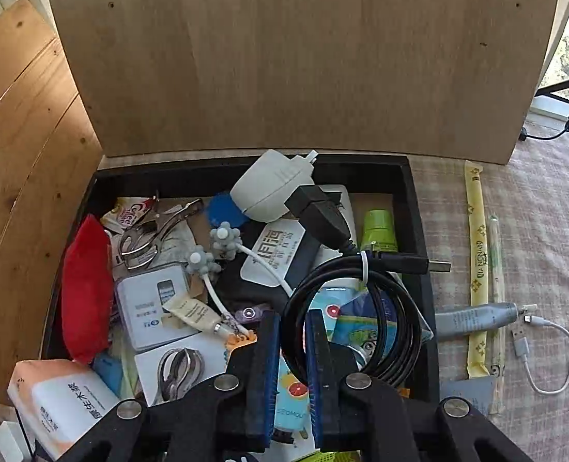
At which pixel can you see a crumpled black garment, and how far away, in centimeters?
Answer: Can't see any crumpled black garment
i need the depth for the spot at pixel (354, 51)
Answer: About 26.8 centimeters
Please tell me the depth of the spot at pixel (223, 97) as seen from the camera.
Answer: About 32.3 centimeters
